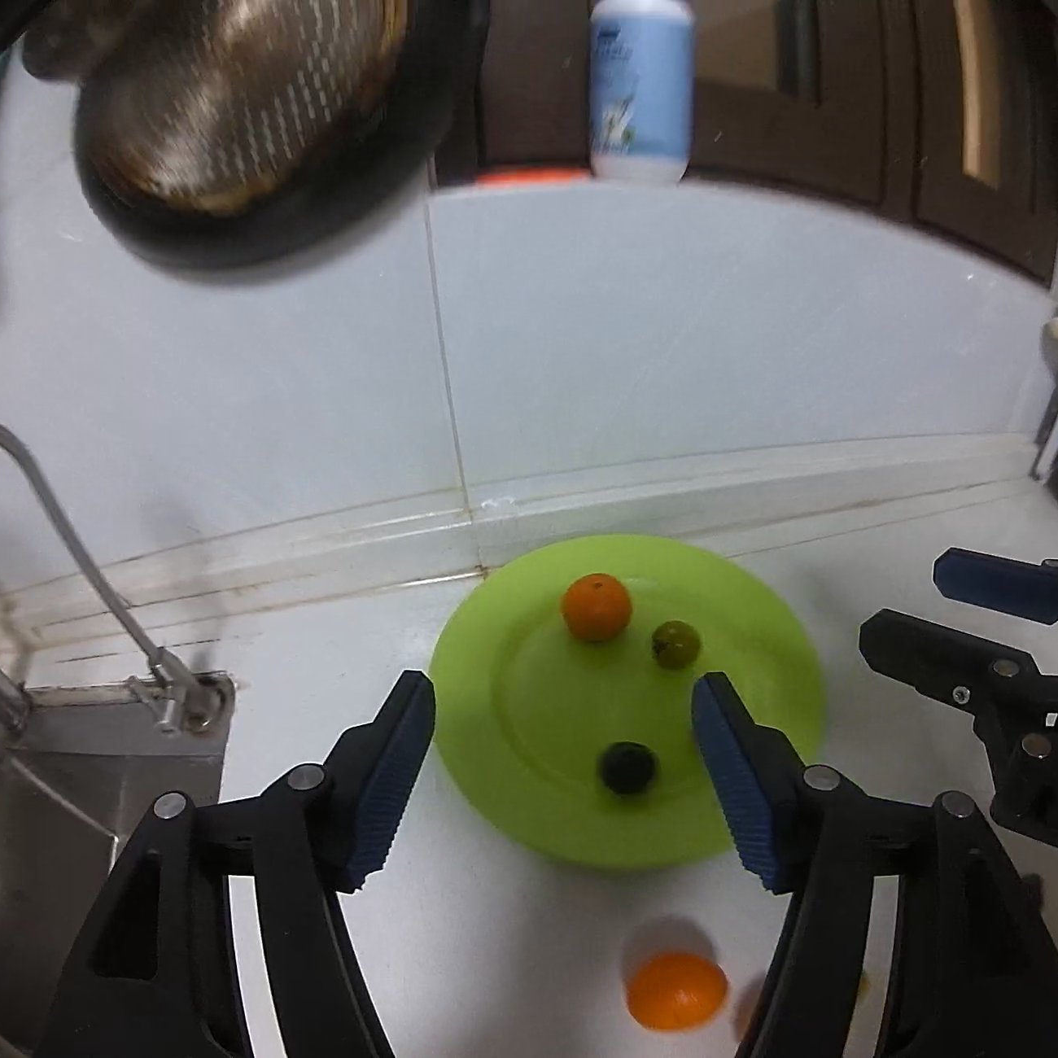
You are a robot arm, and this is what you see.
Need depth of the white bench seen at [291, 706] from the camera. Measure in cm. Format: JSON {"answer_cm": 26.9}
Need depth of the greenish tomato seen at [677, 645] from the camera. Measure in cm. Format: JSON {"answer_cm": 26.8}
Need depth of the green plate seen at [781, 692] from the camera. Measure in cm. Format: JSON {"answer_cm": 25.3}
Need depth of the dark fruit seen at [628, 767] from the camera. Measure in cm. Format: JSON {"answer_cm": 21.4}
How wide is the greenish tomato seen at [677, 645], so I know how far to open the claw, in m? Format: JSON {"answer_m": 0.029}
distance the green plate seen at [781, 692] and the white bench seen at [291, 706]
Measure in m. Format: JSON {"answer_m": 0.292}
